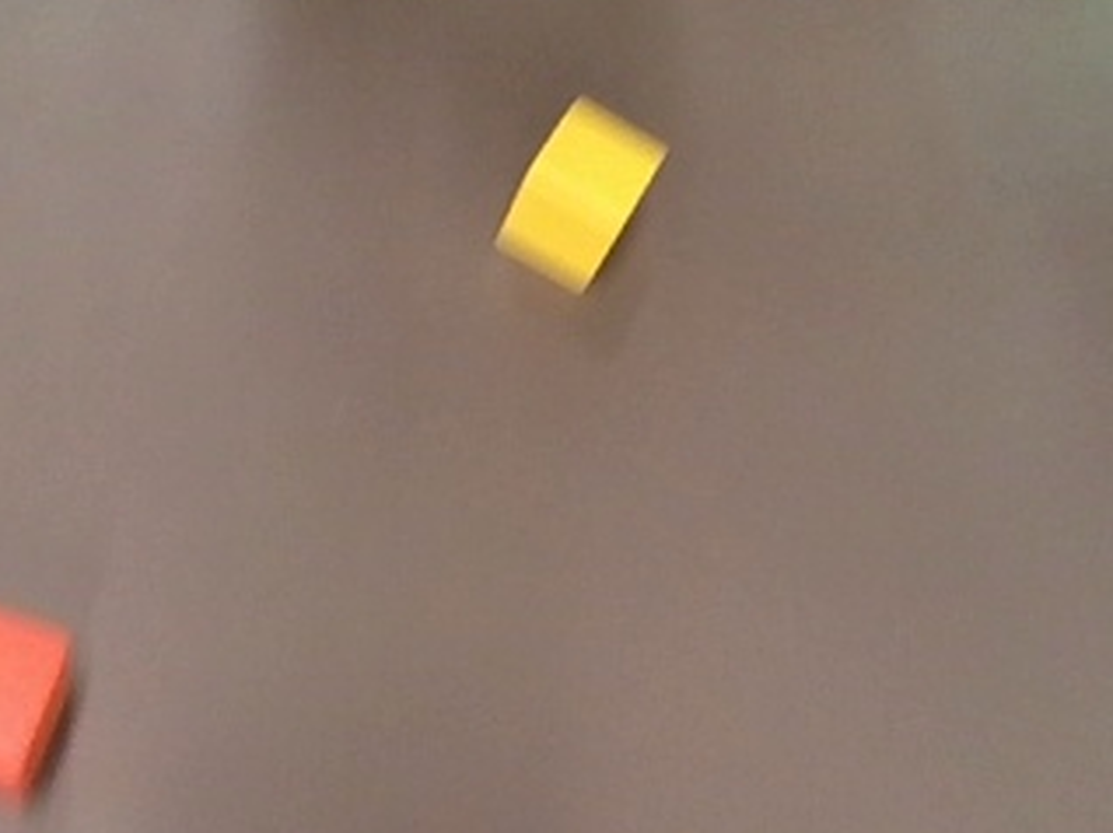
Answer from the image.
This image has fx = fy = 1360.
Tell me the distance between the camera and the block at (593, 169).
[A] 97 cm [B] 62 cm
[B]
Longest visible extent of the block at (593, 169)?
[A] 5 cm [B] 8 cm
[B]
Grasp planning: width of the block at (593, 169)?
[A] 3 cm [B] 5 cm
[B]
